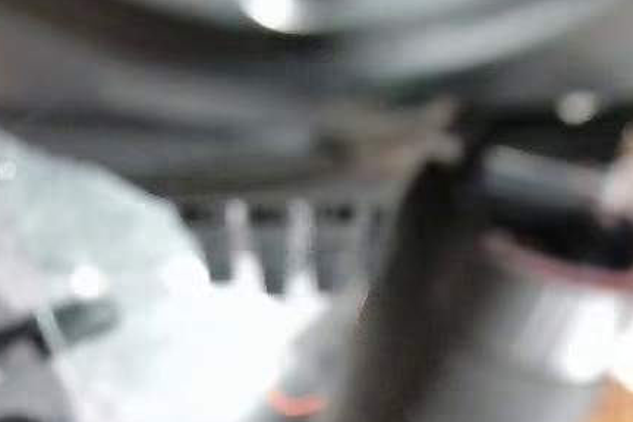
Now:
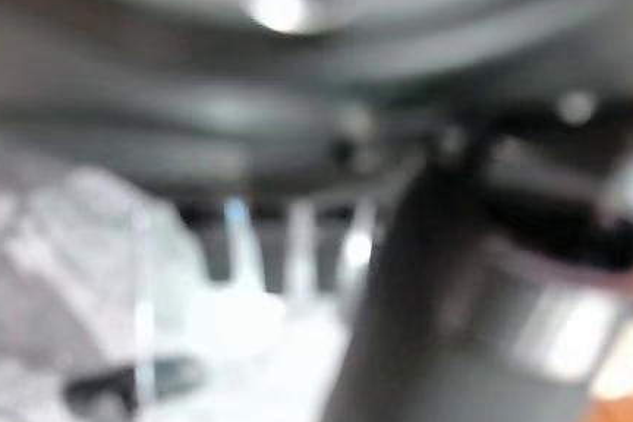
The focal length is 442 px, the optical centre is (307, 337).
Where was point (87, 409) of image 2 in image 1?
[0, 357]
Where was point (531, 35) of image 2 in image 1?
on the gripper
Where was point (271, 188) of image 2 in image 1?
on the gripper
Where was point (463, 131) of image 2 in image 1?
on the gripper
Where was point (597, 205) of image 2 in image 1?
on the gripper
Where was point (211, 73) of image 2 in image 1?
on the gripper
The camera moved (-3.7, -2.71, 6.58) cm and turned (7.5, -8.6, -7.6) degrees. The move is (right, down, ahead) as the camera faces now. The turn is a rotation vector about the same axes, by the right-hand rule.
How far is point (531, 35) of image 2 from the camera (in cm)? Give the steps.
In image 1: it moves with the camera, so can't triangulate
Estimated depth ≈ 4.1 cm
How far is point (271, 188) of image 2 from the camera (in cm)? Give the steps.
In image 1: it moves with the camera, so can't triangulate
Estimated depth ≈ 7.2 cm
